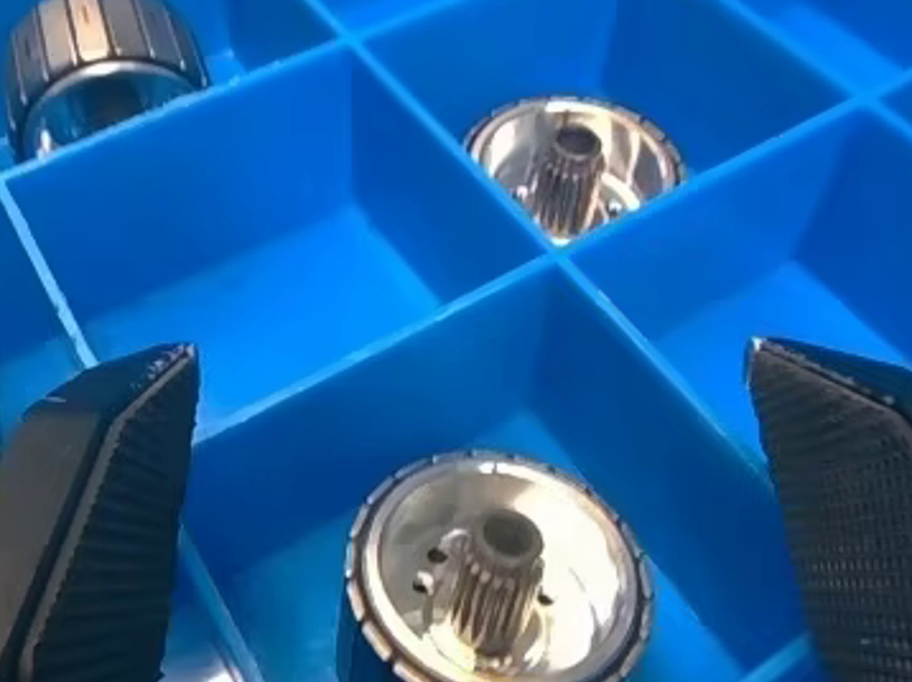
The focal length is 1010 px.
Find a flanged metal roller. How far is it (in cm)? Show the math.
Location: (500, 601)
Edges: (343, 611), (645, 642)
Apparent span = sqrt((645 - 343)^2 + (642 - 611)^2) = 304 px
True span: about 3.2 cm
Depth = focal length * true span / apparent span = 1010 * 3.2 / 304 = 10.6 cm
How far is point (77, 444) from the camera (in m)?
0.076
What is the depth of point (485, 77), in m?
0.172
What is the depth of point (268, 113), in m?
0.153
